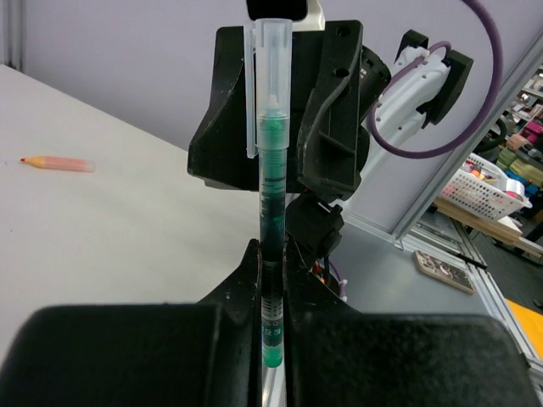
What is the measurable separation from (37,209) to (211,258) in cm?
25.2

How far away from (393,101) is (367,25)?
330 millimetres

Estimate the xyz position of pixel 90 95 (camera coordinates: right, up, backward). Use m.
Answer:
(-0.453, 0.267, -0.802)

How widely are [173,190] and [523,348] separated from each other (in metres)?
0.762

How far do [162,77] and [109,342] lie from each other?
2.686 feet

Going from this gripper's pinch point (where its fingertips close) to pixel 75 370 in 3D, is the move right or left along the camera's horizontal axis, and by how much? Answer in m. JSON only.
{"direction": "left", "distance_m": 0.017}

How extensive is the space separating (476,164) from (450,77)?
781 mm

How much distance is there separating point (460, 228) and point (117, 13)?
1.107 metres

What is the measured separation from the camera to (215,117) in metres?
0.156

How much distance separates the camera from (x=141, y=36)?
2.354 ft

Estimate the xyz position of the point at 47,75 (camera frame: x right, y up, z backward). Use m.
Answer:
(-0.553, 0.315, -0.796)

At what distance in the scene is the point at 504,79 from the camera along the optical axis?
639 millimetres

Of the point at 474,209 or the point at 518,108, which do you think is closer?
the point at 474,209

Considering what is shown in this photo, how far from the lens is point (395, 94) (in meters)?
0.392

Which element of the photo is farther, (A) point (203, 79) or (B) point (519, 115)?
(B) point (519, 115)

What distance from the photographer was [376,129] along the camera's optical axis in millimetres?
382

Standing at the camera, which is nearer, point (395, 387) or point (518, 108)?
point (395, 387)

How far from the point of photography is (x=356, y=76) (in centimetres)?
19.3

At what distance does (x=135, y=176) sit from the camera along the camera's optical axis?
606mm

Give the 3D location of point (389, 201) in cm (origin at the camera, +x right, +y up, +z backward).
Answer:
(27.1, 0.9, -79.6)

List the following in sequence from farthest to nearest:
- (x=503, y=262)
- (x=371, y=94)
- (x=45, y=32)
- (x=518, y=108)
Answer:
(x=518, y=108) → (x=503, y=262) → (x=45, y=32) → (x=371, y=94)

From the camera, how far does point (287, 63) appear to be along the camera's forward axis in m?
0.101

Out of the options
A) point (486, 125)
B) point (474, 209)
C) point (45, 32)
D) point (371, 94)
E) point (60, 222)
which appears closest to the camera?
point (371, 94)

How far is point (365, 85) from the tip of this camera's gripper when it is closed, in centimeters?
19.1

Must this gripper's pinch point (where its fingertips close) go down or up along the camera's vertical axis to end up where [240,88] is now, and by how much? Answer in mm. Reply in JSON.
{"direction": "up", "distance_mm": 82}

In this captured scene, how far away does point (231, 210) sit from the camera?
64.2cm

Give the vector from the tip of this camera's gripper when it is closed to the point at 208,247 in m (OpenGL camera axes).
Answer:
(-0.107, -0.049, -0.386)
